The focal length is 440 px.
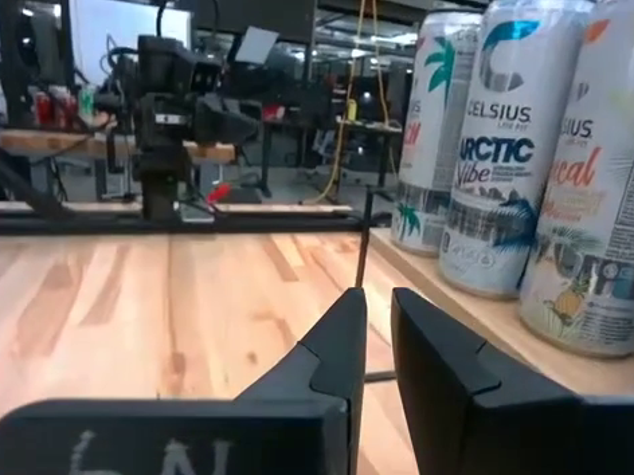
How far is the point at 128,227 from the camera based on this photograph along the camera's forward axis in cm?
66.9

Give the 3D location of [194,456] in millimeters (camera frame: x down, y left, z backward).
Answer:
(17, 10, -35)

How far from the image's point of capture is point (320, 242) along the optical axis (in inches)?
26.93

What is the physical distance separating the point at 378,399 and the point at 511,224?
193 mm

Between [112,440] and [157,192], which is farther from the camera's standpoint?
[157,192]

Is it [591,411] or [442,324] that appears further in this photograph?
[442,324]

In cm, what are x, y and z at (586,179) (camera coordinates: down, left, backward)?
(-2.5, -11.6, -18.0)

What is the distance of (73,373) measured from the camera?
1.166 feet

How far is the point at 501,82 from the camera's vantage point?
214 millimetres

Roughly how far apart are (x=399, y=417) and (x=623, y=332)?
19.5cm

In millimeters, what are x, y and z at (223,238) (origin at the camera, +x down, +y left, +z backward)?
(1, 138, -662)

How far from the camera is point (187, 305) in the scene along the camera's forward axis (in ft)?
1.529

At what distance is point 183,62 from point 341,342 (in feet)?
1.860

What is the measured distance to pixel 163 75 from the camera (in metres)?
0.565

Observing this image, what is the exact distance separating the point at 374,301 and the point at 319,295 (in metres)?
0.065

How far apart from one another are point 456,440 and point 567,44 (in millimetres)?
212

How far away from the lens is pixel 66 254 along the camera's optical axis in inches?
21.94

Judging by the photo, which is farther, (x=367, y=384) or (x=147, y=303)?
(x=147, y=303)

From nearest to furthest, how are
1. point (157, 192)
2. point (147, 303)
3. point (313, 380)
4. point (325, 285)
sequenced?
point (313, 380) → point (147, 303) → point (325, 285) → point (157, 192)

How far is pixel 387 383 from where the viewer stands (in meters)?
0.377

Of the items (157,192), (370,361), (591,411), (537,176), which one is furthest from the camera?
(157,192)

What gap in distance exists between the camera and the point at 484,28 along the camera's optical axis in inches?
8.71

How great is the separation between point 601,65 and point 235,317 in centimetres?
37.5
